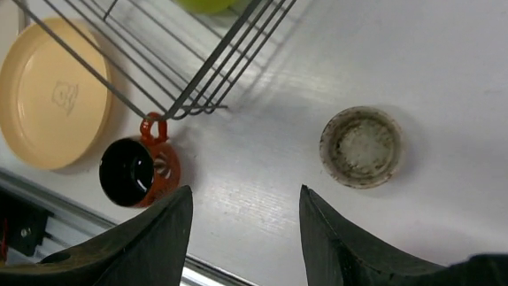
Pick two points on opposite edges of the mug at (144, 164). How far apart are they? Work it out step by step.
True span ≈ 8.5 cm
Endpoints: (107, 195), (169, 145)
Span in the image = √((169 - 107)² + (195 - 145)²) = 80 px
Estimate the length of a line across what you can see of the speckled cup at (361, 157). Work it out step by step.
True span ≈ 7.1 cm
Endpoints: (361, 106), (361, 188)
Span in the image = 188 - 106 = 82 px
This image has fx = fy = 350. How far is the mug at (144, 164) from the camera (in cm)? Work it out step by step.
Distance from the camera = focal length · true span / span in the image = 350 · 8.5 / 80 = 37.2 cm
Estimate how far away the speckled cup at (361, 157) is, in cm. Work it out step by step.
Distance from the camera = focal length · true span / span in the image = 350 · 7.1 / 82 = 30.3 cm
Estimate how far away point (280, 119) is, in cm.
36.8
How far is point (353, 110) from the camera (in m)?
0.302
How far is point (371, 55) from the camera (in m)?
0.338
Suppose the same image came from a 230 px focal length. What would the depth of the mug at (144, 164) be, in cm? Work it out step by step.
Distance from the camera = focal length · true span / span in the image = 230 · 8.5 / 80 = 24.4 cm
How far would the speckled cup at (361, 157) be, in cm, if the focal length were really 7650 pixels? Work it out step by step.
Distance from the camera = focal length · true span / span in the image = 7650 · 7.1 / 82 = 662.4 cm
